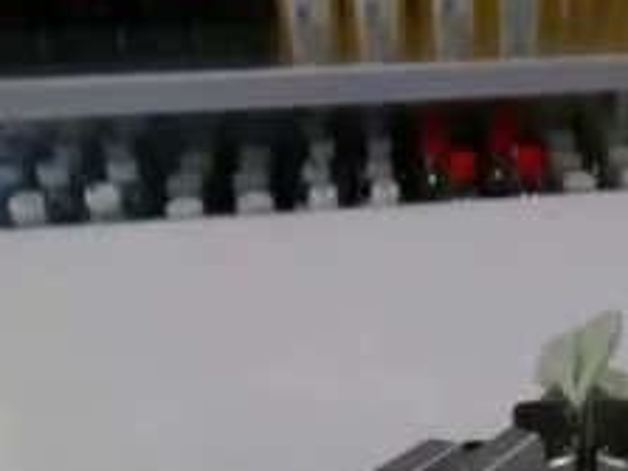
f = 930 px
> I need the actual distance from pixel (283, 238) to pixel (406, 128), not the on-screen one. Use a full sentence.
distance from pixel (283, 238) to pixel (406, 128) is roughly 26.3 in
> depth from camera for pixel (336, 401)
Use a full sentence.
From the lens, pixel (336, 401) is about 14.8 in away.
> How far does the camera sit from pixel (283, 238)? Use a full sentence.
In this image, the depth of pixel (283, 238) is roughly 19.6 in.
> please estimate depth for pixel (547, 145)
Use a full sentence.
Pixel (547, 145) lies at roughly 43.8 in from the camera.
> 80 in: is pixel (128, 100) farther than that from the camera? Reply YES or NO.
NO
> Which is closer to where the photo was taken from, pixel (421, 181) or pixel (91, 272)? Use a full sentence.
Of pixel (421, 181) and pixel (91, 272), the shallower in depth is pixel (91, 272).
